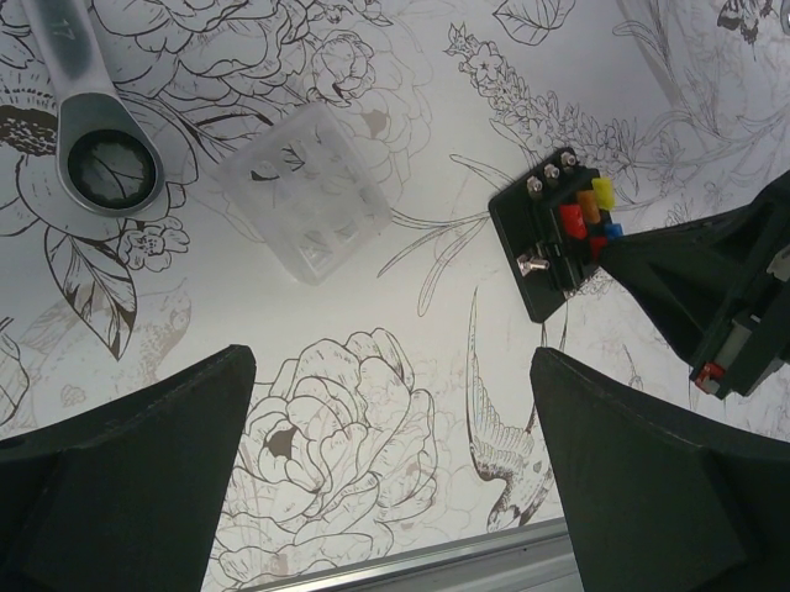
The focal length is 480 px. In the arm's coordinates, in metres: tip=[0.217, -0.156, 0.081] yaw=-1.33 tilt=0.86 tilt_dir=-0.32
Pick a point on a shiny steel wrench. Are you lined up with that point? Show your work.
Shiny steel wrench: at (93, 137)
Spot straight below the gripper: (289, 311)
Error right in the image ~ -0.069 m
Error up in the image ~ 0.068 m
Image right, in the arm's axes = (cos(yaw), sin(yaw)) = (cos(-1.33), sin(-1.33)) = (0.238, -0.971)
Image up, in the arm's axes = (-sin(yaw), cos(yaw)) = (0.971, 0.238)
Move = error right * image right + error up * image up = -0.069 * (0.238, -0.971) + 0.068 * (0.971, 0.238) = (0.050, 0.083) m
Target = tip + move = (0.217, -0.156) + (0.050, 0.083) = (0.267, -0.073) m
Distance to move = sqrt(0.050**2 + 0.083**2) = 0.097 m
Lined up (within 0.02 m)? 0.097 >= 0.02, so no
